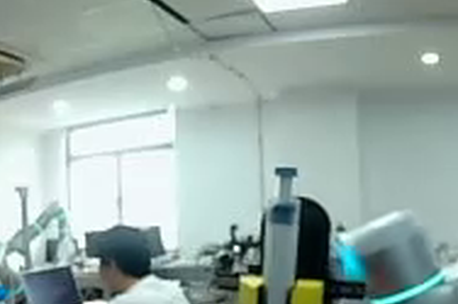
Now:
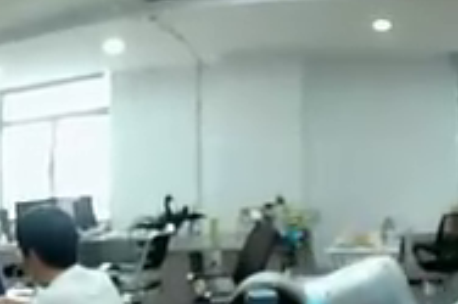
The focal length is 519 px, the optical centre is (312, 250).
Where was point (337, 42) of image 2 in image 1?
[388, 76]
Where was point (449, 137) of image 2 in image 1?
out of view
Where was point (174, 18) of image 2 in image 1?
[233, 56]
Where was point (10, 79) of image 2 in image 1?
[78, 115]
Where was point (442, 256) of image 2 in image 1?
out of view
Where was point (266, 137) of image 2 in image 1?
[325, 168]
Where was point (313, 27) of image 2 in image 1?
[364, 62]
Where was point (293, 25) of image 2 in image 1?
[346, 61]
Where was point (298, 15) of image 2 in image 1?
[350, 51]
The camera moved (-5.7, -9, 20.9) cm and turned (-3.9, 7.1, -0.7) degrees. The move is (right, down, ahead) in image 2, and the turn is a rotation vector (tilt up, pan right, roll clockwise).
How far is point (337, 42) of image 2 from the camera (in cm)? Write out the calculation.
In image 1: (388, 76)
Lens distortion: too large to triangulate
Estimated depth ≈ 453.9 cm
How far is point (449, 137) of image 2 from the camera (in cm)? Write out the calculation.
In image 1: out of view, so can't triangulate
Estimated depth ≈ 500.9 cm
